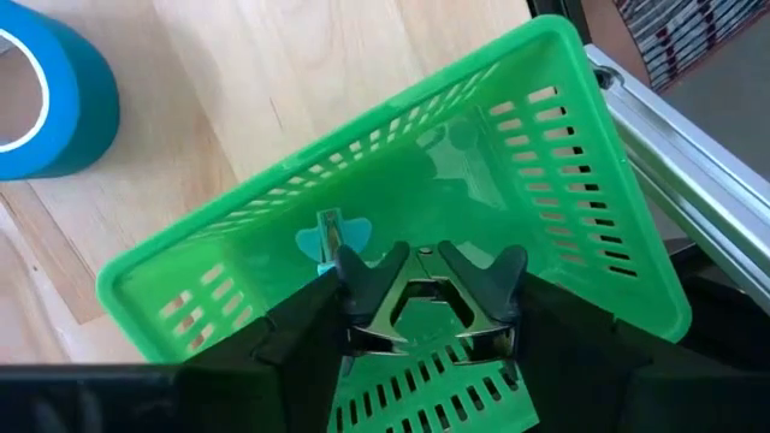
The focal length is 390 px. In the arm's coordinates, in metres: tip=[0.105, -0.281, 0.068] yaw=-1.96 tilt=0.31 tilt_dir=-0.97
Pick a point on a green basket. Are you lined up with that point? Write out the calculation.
Green basket: at (479, 164)
Where the gripper would land: (423, 287)
Offset right in the picture ≈ 0.040 m
Offset up in the picture ≈ 0.038 m
Picture right, in the arm's axes = (cos(yaw), sin(yaw)) = (cos(-1.96), sin(-1.96)) = (-0.379, -0.925)
Picture up, in the arm's axes = (-sin(yaw), cos(yaw)) = (0.925, -0.379)
Move = offset right * picture right + offset up * picture up = 0.040 * (-0.379, -0.925) + 0.038 * (0.925, -0.379) = (0.020, -0.051) m
Goal = tip + move = (0.105, -0.281) + (0.020, -0.051) = (0.125, -0.332) m
Length of the move = sqrt(0.020^2 + (-0.051)^2) = 0.055 m
Lined up (within 0.02 m)? 0.055 >= 0.02, so no
